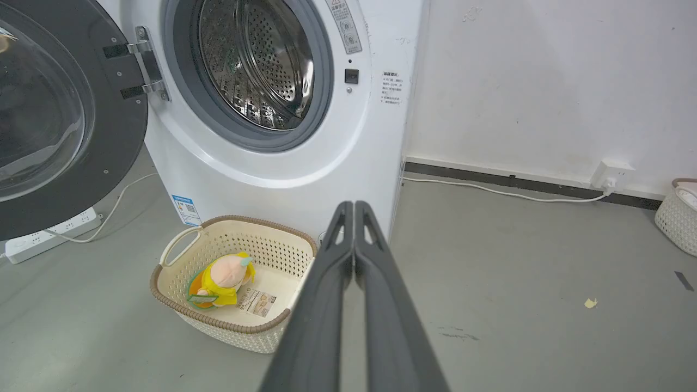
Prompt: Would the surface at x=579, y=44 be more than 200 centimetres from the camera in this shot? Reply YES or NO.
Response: NO

